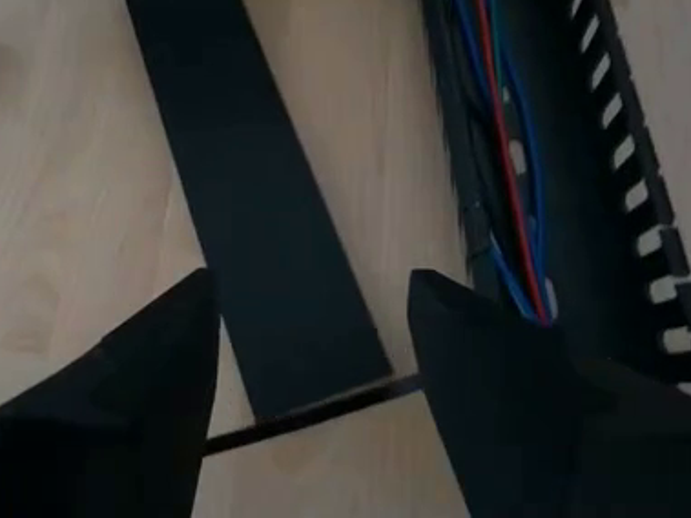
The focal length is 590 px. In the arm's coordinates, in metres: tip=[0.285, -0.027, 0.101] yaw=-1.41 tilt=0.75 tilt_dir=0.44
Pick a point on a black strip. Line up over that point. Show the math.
Black strip: pixel (299, 323)
Where the gripper would land: (369, 355)
Gap right in the image ≈ -0.023 m
Gap up in the image ≈ 0.012 m
Image right, in the arm's axes = (cos(yaw), sin(yaw)) = (cos(-1.41), sin(-1.41)) = (0.160, -0.987)
Image up, in the arm's axes = (-sin(yaw), cos(yaw)) = (0.987, 0.160)
Move = gap right × image right + gap up × image up = -0.023 × (0.160, -0.987) + 0.012 × (0.987, 0.160) = (0.008, 0.025) m
Goal = tip + move = (0.285, -0.027) + (0.008, 0.025) = (0.293, -0.002) m
Length of the move = √(0.008² + 0.025²) = 0.026 m
Lined up before the move (within 0.02 m)? 0.026 ≥ 0.02, so no
